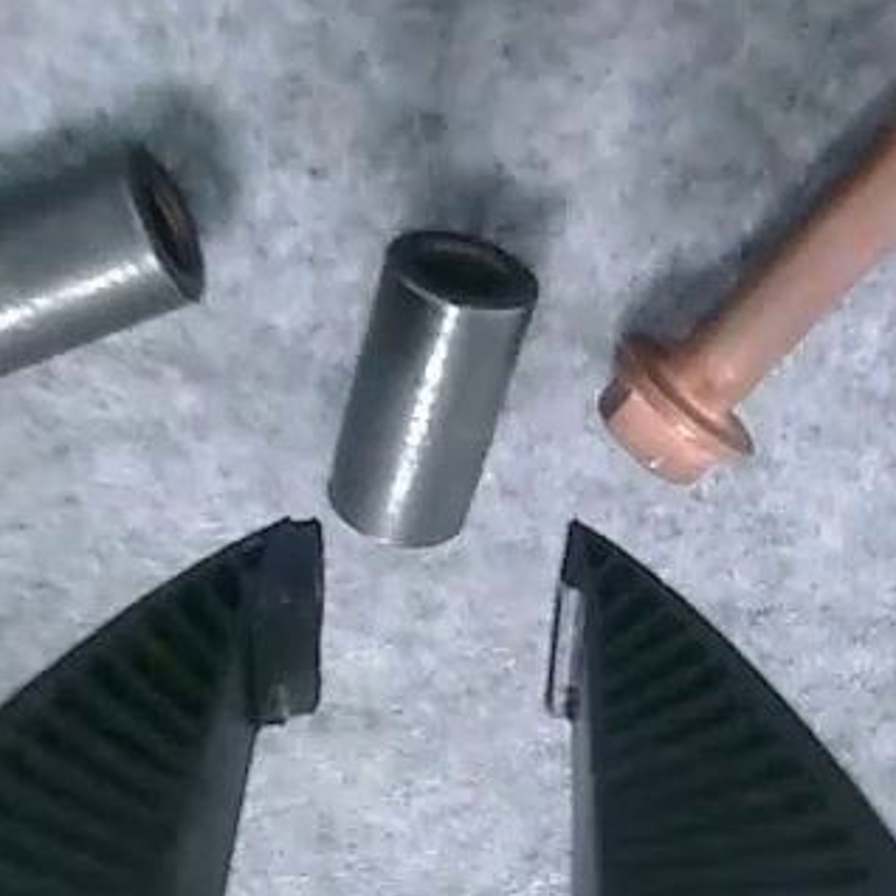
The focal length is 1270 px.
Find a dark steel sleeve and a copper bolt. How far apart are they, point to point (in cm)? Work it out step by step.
Dark steel sleeve: pixel (432, 384), depth ~ 14.1 cm
Copper bolt: pixel (866, 218), depth ~ 14.1 cm
Difference across the image ~ 5.1 cm
Depth difference = 14.1 - 14.1 = 0.0 cm
Distance = sqrt(difference across the image**2 + depth difference**2) = sqrt(5.1**2 + 0.0**2) = 5.1 cm
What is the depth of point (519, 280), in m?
0.143
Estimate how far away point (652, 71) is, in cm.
14.1
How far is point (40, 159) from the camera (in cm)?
14.2
